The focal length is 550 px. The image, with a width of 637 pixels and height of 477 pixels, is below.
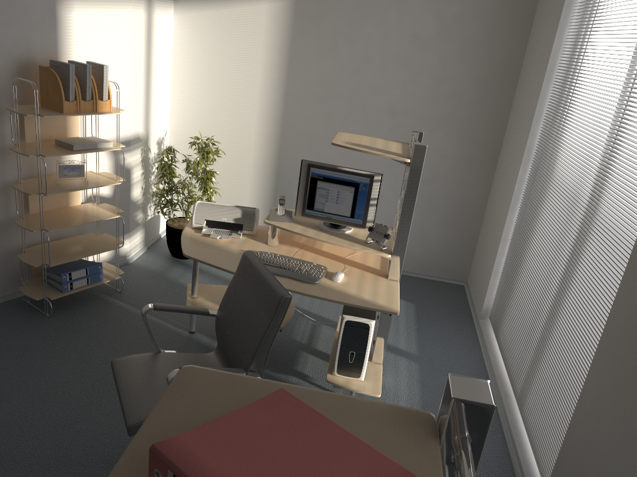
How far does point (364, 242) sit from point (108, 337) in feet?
5.93

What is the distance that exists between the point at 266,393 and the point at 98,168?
3.56 metres

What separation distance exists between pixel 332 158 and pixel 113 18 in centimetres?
210

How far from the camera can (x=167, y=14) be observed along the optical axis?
15.4ft

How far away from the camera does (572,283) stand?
2890mm

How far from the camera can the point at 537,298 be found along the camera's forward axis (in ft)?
11.1

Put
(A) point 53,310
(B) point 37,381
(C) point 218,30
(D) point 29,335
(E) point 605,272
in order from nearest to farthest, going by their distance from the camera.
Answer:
(E) point 605,272 < (B) point 37,381 < (D) point 29,335 < (A) point 53,310 < (C) point 218,30

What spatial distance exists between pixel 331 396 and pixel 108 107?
3304 mm

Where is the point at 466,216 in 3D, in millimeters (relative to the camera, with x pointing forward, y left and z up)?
(5069, -1352, 206)

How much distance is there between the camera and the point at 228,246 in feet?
11.5

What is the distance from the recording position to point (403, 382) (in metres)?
3.64

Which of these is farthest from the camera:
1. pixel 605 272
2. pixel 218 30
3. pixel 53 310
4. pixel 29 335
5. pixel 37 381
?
pixel 218 30

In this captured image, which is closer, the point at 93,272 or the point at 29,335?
the point at 29,335

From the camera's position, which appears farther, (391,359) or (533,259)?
(391,359)

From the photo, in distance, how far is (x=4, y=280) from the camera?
3.90 m

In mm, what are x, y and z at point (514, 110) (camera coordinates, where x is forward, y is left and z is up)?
(4565, -1619, 1056)

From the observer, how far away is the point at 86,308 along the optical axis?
3.97 meters

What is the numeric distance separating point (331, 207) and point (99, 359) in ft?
5.66

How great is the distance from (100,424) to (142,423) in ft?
2.89

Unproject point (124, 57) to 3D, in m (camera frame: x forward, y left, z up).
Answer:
(4.14, 1.45, 1.36)

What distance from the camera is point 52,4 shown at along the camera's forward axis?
3.59 metres

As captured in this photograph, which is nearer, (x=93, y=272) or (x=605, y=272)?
(x=605, y=272)

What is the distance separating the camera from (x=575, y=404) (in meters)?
2.60
